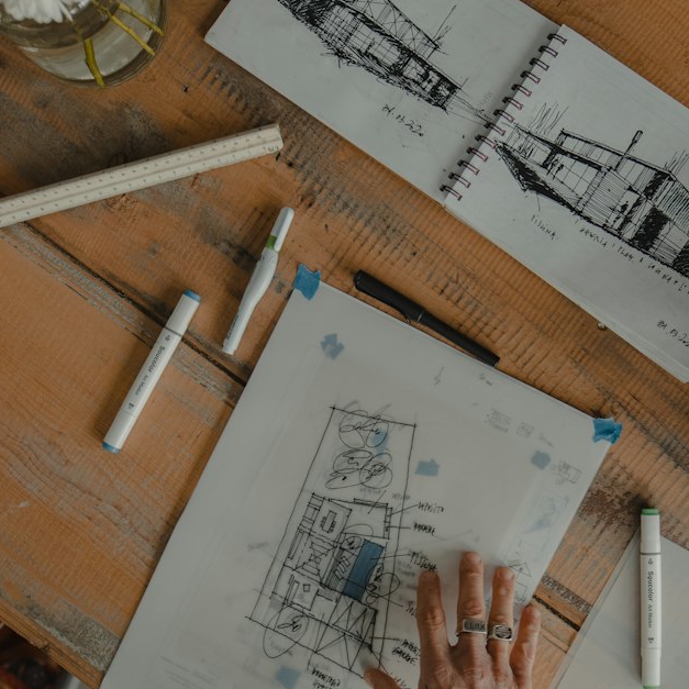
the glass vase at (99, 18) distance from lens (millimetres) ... 866
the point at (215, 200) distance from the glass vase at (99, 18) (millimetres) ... 162
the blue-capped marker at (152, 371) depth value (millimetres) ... 938
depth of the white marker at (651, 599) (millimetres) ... 925
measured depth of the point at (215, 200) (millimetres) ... 947
